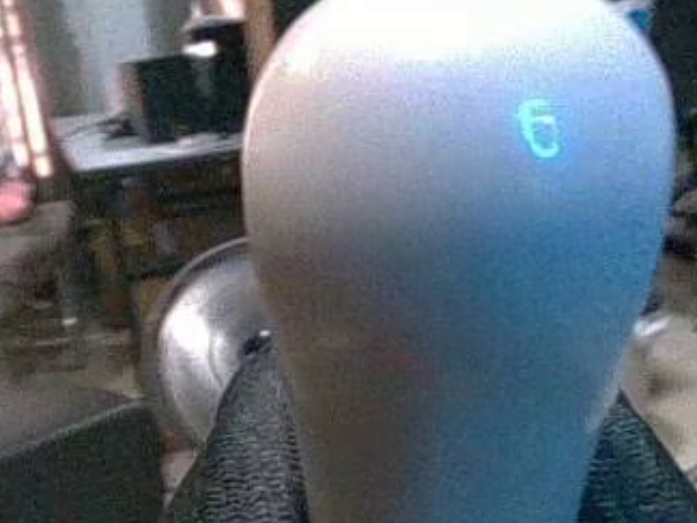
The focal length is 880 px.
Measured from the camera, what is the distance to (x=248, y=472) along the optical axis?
6.8 cm

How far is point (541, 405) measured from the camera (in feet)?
0.186

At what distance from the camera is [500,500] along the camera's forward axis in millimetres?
57

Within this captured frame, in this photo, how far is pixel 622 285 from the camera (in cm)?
6.0

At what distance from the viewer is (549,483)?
5.7 cm

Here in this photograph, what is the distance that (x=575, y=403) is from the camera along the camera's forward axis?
0.188 feet

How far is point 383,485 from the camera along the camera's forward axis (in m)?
0.058

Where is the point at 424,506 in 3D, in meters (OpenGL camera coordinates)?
(0.005, -0.016, -0.058)

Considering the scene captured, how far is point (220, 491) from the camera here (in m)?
0.067

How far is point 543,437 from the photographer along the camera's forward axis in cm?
5.7
